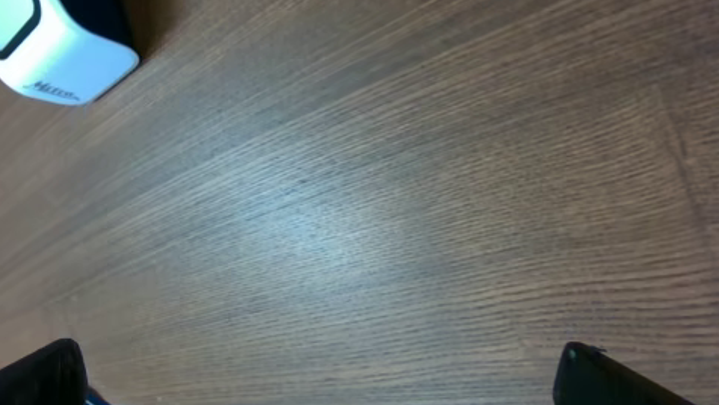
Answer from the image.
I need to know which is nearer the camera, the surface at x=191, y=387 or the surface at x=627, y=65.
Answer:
surface at x=627, y=65
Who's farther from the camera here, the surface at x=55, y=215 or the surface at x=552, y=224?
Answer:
surface at x=55, y=215
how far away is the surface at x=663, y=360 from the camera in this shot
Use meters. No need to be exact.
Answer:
0.20
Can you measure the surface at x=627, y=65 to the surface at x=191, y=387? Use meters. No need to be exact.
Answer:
0.32
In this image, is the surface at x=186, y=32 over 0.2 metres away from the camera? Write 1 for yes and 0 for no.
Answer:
1
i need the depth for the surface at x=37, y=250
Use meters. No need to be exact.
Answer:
0.42
